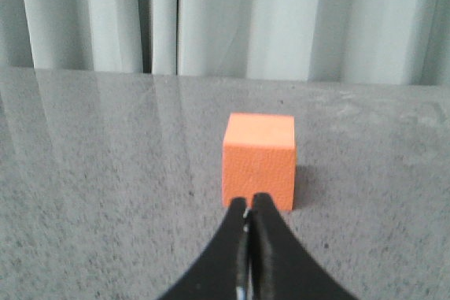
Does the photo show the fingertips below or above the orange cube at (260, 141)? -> Below.
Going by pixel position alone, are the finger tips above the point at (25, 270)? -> Yep.
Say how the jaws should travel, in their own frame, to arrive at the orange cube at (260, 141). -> Right 0.4 centimeters, then down 5.5 centimeters, then forward 18.5 centimeters.
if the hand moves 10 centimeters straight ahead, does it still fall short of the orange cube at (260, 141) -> Yep.
